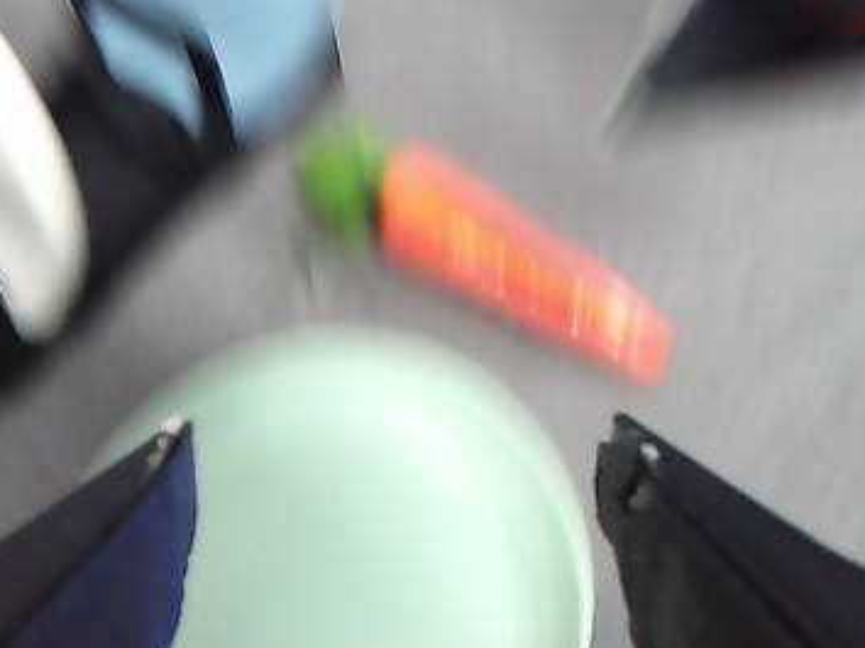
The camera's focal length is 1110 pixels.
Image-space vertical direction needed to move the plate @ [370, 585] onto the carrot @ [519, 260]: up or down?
up

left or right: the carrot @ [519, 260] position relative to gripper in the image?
right

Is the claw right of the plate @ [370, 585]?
yep

